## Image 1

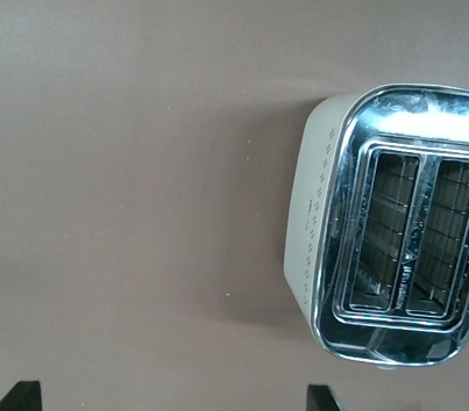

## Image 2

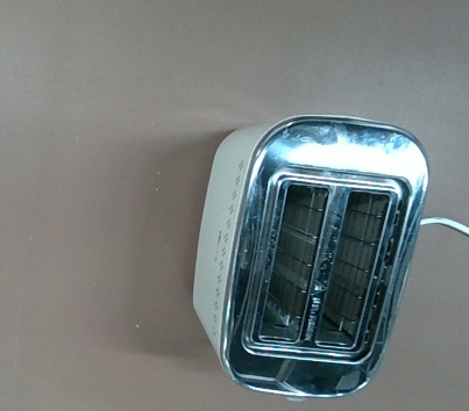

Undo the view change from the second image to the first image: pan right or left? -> Right
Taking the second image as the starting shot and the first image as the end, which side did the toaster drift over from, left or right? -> Left
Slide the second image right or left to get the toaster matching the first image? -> Right
